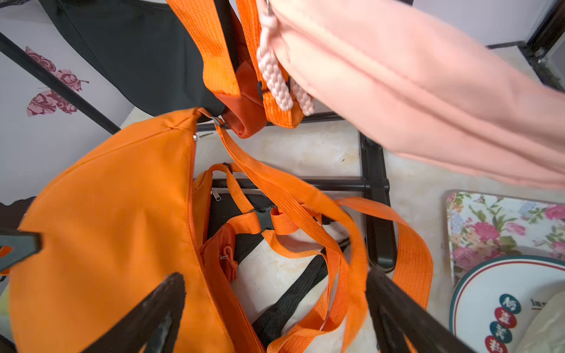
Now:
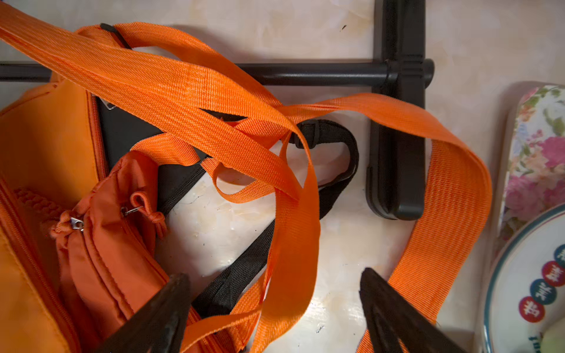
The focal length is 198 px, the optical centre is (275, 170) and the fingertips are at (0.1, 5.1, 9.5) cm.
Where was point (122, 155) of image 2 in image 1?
[221, 224]
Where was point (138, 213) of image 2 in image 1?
[225, 260]
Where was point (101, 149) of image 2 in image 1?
[208, 221]
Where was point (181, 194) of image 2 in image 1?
[247, 252]
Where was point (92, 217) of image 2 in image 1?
[204, 257]
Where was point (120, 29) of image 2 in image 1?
[230, 165]
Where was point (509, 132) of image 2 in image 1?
[446, 218]
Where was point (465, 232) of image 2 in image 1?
[423, 277]
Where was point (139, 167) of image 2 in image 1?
[229, 232]
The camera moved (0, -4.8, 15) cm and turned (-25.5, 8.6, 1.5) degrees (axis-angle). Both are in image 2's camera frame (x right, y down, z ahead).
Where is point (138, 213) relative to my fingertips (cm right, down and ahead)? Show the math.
Match in image 1: (225, 260)
Lens distortion: small
Corrected for the turn = (225, 260) rotated by (25.5, -8.6, -1.5) degrees = (199, 170)
Parallax in x = 199 - 138 = 61 px
Pixels from centre = 199 - 275 = -76 px
Depth = (focal length * move right - pixels from centre * move ahead) / parallax = (198 * 0 - (-76) * 15) / 61 = (0 - (-1140)) / 61 = 1140 / 61 = 18.7 cm
Right of the camera: about -12.9 cm
Down from the camera: about 3.8 cm
Offset = (right, down, depth) - fingertips = (-12.9, 3.8, 18.7) - (0.1, 5.1, 9.5) = (-13.0, -1.3, 9.2) cm
Would closing now pinch that exact spot? no
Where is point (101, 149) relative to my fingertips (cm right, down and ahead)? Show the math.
Match in image 1: (208, 221)
Lens distortion: small
Corrected for the turn = (208, 221) rotated by (25.5, -8.6, -1.5) degrees = (174, 134)
Parallax in x = 174 - 101 = 73 px
Pixels from centre = 174 - 275 = -101 px
Depth = (focal length * move right - pixels from centre * move ahead) / parallax = (198 * 0 - (-101) * 15) / 73 = (0 - (-1515)) / 73 = 1515 / 73 = 20.8 cm
Right of the camera: about -18.3 cm
Down from the camera: about -2.0 cm
Offset = (right, down, depth) - fingertips = (-18.3, -2.0, 20.8) - (0.1, 5.1, 9.5) = (-18.4, -7.1, 11.3) cm
Would closing now pinch that exact spot? no
